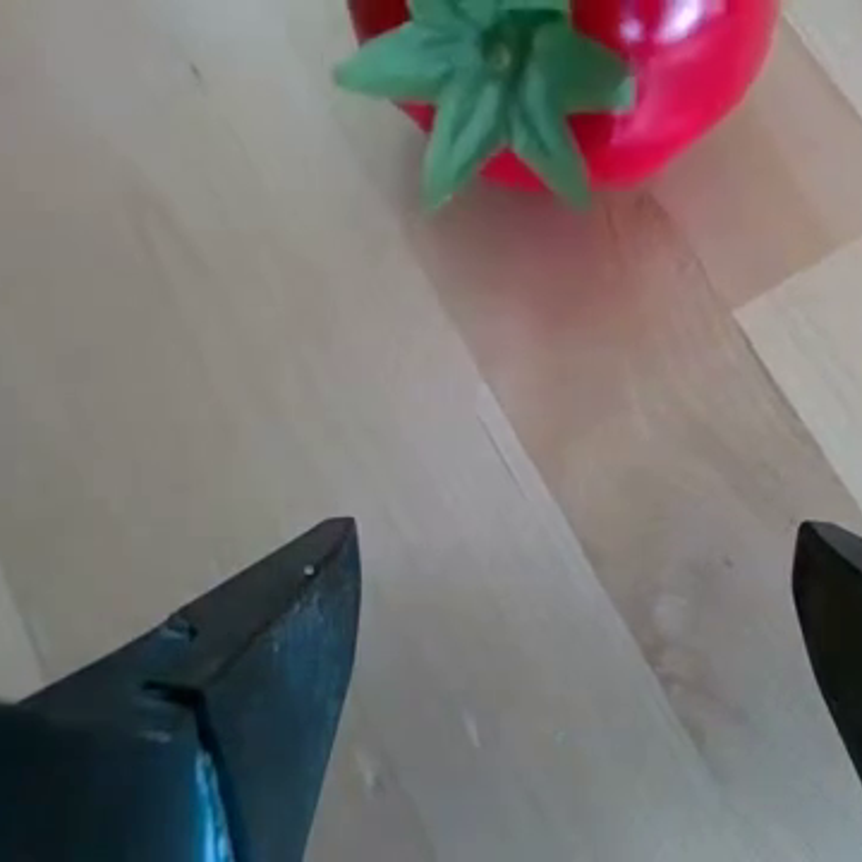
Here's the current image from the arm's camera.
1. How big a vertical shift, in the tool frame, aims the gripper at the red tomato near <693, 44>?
0.069 metres up
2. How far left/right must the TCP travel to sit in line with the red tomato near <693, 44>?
0.016 metres right
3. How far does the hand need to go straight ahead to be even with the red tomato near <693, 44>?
approx. 0.036 metres
